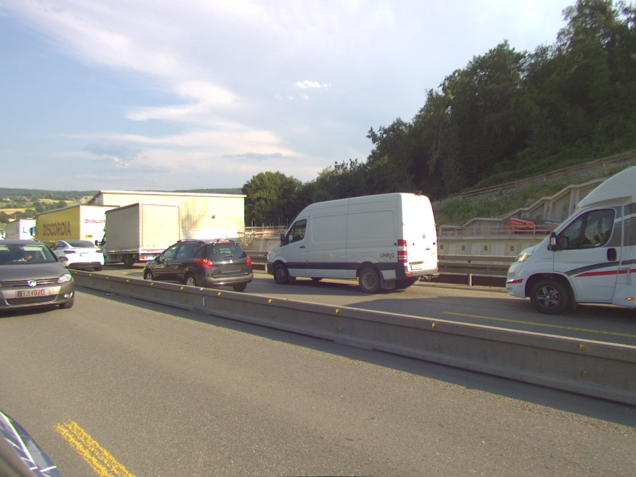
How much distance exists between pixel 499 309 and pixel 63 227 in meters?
31.7

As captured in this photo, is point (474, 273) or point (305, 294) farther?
point (474, 273)

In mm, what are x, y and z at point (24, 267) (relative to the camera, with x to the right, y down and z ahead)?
(-6553, 628, 9076)

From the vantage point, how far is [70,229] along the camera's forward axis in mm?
28785

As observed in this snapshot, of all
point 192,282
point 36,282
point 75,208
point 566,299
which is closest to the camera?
point 566,299

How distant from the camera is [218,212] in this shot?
241 ft

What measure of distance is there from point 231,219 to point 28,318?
224 feet

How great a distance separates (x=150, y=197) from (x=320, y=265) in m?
59.9

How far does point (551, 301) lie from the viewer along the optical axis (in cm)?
753

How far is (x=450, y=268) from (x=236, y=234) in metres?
67.3

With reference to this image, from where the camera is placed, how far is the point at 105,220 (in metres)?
23.9

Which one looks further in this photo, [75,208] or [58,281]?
[75,208]

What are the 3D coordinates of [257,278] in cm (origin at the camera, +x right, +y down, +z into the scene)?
(-165, 106, 1090)

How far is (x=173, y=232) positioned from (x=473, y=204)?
45.1 m

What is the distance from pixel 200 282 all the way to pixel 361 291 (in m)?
4.43

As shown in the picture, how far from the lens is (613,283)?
683 cm

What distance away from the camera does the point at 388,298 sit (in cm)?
1004

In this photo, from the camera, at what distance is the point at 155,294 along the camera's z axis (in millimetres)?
9739

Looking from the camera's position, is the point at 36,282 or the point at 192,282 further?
the point at 192,282

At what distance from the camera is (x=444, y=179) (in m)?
76.9

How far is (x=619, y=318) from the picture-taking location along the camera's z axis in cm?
694

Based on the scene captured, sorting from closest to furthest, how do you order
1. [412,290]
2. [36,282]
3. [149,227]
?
1. [36,282]
2. [412,290]
3. [149,227]

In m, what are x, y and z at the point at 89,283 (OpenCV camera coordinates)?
(-7.27, 1.40, 12.89)
